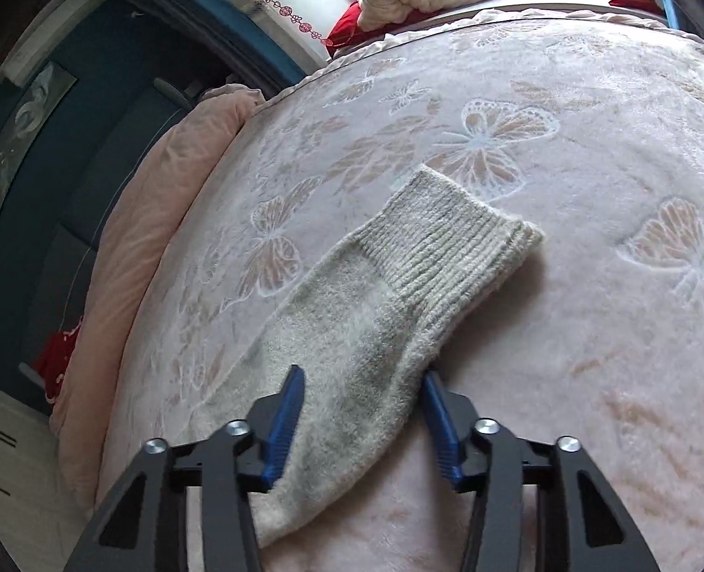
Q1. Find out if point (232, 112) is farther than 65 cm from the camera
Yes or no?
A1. Yes

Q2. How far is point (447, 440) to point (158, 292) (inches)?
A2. 28.9 in

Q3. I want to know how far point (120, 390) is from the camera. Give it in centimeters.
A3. 54.2 cm

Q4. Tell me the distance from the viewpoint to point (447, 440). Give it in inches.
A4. 2.7 in

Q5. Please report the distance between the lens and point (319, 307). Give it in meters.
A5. 0.164 m

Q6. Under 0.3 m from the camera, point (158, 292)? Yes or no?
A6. No

